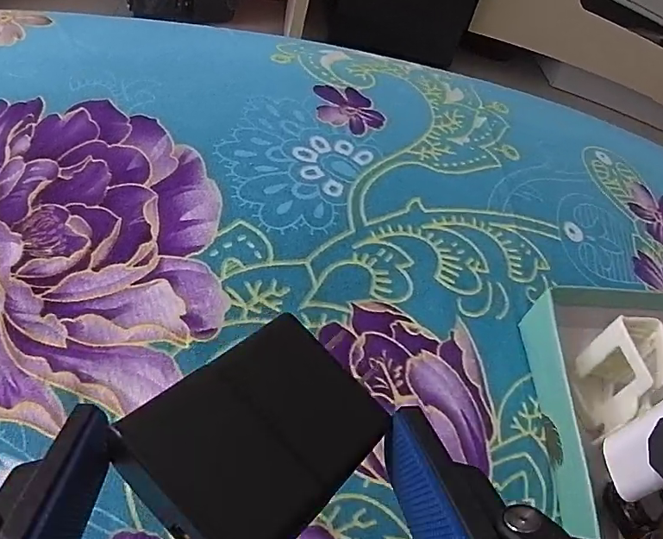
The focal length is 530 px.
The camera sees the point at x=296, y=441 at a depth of 4 inches.
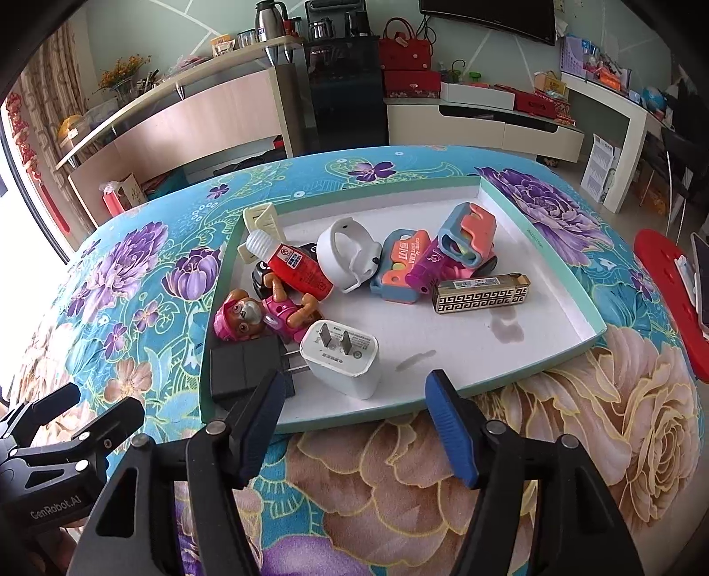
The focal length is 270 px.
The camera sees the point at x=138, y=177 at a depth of 47 inches.
